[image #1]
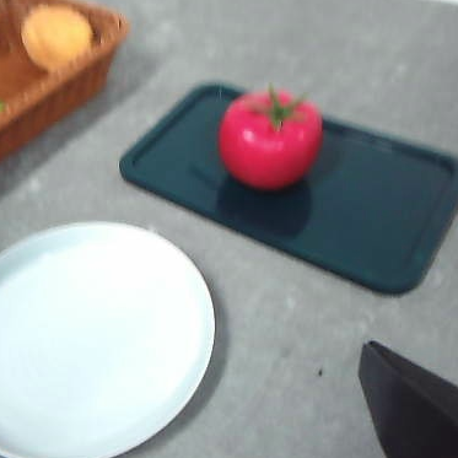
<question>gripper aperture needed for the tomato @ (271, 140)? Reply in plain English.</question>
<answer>The real width of the tomato @ (271, 140) is roughly 0.079 m.</answer>
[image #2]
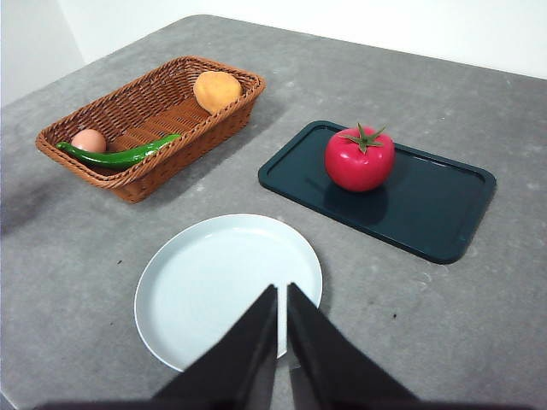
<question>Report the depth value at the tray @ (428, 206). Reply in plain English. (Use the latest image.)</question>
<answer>Seen from the camera, the tray @ (428, 206) lies at a depth of 0.452 m.</answer>
